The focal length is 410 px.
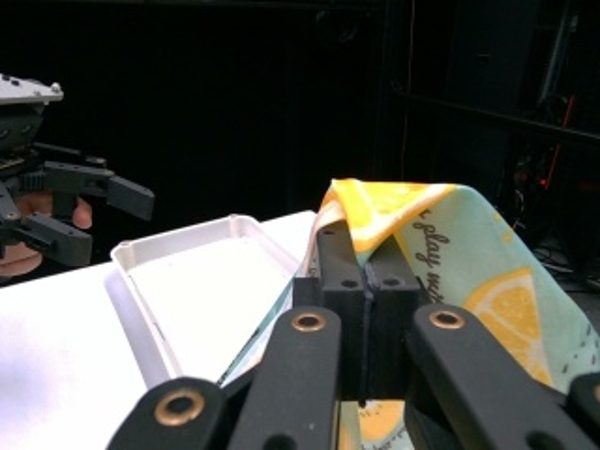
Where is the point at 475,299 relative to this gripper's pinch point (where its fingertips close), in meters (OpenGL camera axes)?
(0.042, -0.017, -0.014)

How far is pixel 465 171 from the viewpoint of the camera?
1.58 metres

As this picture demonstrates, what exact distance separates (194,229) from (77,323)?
0.659ft

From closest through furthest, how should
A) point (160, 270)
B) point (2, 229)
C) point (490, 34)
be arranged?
point (2, 229) → point (160, 270) → point (490, 34)

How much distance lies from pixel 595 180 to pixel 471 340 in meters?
1.82

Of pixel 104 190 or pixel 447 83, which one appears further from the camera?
pixel 447 83

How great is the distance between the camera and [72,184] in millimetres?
331

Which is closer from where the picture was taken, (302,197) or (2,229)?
(2,229)

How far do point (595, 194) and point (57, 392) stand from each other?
5.781 ft

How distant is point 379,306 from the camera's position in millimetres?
77

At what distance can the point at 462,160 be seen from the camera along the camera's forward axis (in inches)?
61.83

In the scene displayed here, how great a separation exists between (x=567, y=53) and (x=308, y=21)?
3.782 feet

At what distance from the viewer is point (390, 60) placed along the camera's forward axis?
1385 millimetres

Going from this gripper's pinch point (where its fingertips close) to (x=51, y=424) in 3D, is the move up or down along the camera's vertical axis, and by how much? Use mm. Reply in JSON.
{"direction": "down", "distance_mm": 167}

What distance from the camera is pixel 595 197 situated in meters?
1.49

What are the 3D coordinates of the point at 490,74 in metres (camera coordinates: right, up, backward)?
(0.664, 0.527, -1.389)

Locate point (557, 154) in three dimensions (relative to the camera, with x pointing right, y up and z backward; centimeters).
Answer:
(116.4, 31.8, -178.4)

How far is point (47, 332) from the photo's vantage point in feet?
1.51

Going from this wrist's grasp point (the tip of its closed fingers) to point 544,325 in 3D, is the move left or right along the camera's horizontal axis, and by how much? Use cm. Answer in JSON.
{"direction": "right", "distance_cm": 6.2}

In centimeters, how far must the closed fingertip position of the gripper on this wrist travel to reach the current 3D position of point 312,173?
145.1

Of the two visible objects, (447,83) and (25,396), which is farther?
(447,83)

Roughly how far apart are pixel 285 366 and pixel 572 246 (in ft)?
6.50

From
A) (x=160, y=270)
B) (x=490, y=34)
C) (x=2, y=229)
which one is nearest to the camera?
(x=2, y=229)

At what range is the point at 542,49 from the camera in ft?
5.43

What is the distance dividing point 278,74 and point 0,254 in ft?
3.80

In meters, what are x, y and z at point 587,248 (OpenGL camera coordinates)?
(1.124, -0.091, -1.537)

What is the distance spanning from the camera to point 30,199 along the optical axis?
0.33 m
